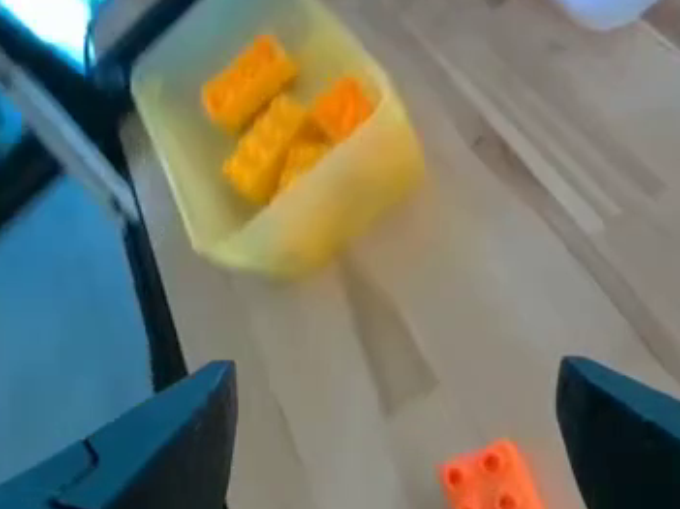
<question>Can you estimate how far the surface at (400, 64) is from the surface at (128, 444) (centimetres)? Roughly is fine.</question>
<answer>about 35 cm</answer>
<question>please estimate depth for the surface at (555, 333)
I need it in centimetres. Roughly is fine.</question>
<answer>about 27 cm</answer>
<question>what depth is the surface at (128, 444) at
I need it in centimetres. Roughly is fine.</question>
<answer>about 7 cm</answer>
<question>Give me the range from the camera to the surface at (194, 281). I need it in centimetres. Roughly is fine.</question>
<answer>about 41 cm</answer>
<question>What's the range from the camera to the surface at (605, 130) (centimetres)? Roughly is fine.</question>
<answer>about 30 cm</answer>
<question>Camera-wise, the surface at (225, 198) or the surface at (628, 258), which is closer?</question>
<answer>the surface at (628, 258)</answer>
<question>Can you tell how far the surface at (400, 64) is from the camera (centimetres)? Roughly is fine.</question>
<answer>about 39 cm</answer>
